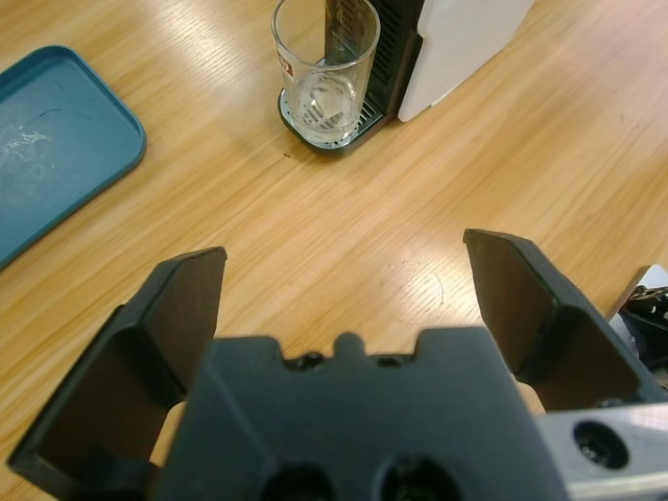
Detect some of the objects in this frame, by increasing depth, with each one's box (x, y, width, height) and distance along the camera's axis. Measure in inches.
black and white coffee machine: [279, 0, 253, 156], 9.0 in
clear glass cup: [272, 0, 108, 145], 11.1 in
blue tray: [0, 46, 146, 222], 11.2 in

